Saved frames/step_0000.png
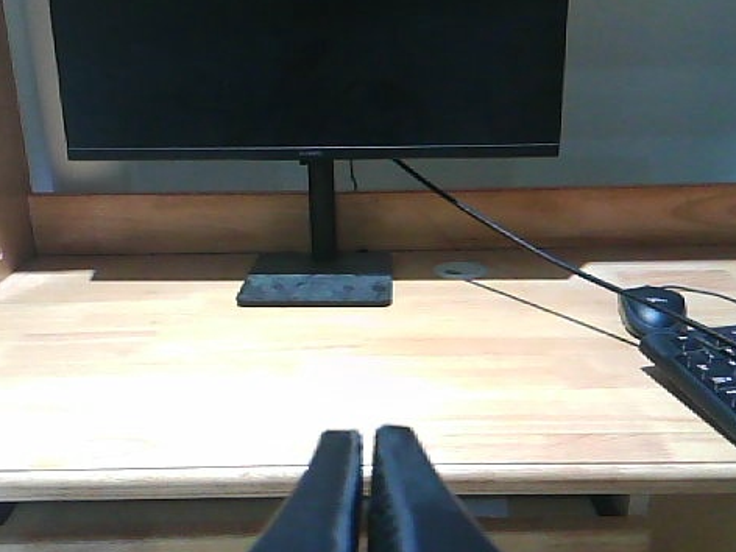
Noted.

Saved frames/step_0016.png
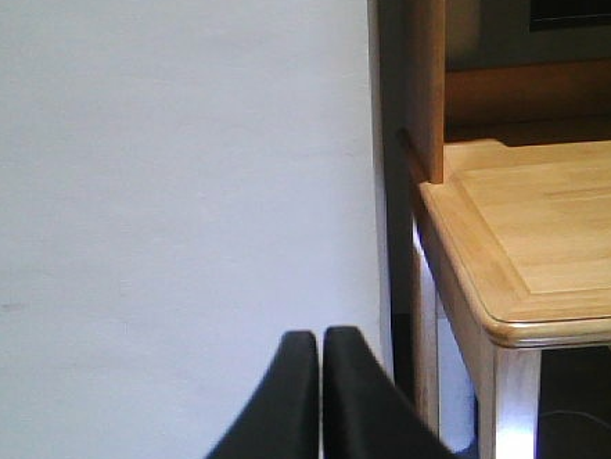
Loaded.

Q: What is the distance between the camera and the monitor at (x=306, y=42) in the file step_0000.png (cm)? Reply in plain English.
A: Close to 80.3 cm.
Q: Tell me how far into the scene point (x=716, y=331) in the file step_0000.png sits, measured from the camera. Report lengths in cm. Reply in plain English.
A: It's 67.1 cm away.
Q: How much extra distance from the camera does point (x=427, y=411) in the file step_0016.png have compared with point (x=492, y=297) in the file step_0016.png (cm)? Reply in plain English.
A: 46.4 cm, approximately.
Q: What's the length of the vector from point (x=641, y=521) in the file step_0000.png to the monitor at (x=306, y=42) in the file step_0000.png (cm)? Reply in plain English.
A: approx 55.0 cm
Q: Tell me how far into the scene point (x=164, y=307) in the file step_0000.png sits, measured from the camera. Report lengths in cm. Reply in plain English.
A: It's about 82.7 cm away.
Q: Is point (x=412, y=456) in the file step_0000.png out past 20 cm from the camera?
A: nope
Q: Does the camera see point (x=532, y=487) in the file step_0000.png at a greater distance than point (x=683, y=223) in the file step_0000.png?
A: nope
